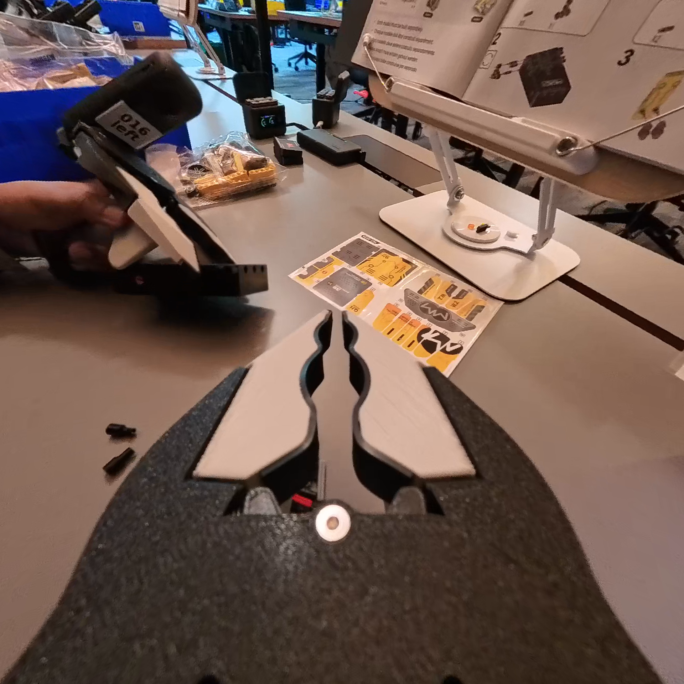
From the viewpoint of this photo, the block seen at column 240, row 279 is 220 mm away.
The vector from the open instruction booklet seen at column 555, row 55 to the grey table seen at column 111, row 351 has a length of 394 mm.
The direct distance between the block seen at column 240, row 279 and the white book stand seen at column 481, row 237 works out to 300 mm.
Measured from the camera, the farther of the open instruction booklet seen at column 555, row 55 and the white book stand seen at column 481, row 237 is the white book stand.
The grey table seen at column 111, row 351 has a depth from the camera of 235 mm.
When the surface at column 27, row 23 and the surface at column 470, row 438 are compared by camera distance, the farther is the surface at column 27, row 23.
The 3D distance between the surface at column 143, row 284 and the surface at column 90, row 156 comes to 92 mm.
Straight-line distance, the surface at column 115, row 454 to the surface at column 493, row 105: 375 mm.
